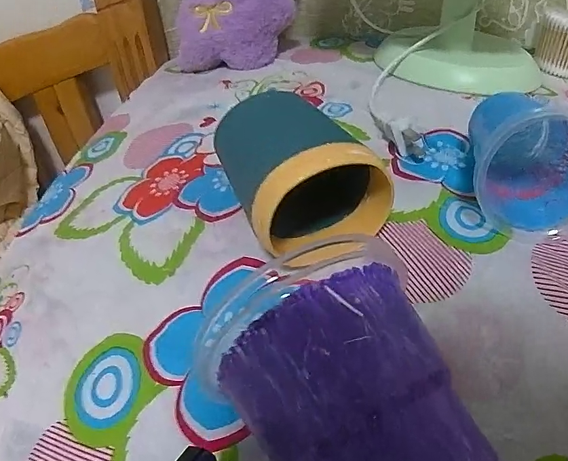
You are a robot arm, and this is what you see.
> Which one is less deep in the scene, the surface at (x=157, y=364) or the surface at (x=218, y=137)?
the surface at (x=157, y=364)
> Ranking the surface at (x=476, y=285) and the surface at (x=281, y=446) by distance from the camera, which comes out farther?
the surface at (x=476, y=285)
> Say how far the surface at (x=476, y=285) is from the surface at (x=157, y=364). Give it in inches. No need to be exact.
6 in
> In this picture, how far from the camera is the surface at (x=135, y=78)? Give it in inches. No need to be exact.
20 in
